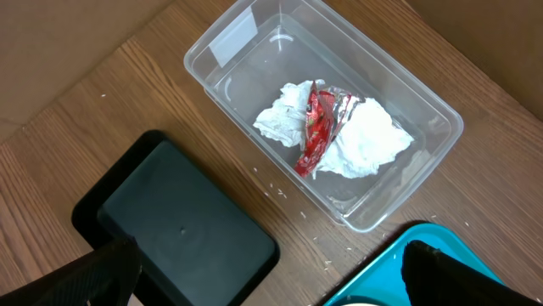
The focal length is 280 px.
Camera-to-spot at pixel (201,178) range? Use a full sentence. The scene depth at the spot at pixel (201,178) is 0.431 meters.
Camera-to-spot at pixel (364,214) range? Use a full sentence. The scene depth at the spot at pixel (364,214) is 0.408 meters.
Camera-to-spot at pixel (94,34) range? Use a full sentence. The scene depth at the spot at pixel (94,34) is 0.435 meters.
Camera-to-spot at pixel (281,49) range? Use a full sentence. The scene depth at the spot at pixel (281,49) is 0.459 meters.
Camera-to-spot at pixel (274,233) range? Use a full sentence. The scene depth at the spot at pixel (274,233) is 0.414 meters.
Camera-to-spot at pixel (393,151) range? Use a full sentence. The scene depth at the spot at pixel (393,151) is 0.406 meters.
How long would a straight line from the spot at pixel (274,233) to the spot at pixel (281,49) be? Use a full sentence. From the spot at pixel (274,233) to the spot at pixel (281,49) it is 0.296 meters.
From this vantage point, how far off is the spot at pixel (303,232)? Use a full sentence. The camera sees the spot at pixel (303,232) at a depth of 0.411 meters.
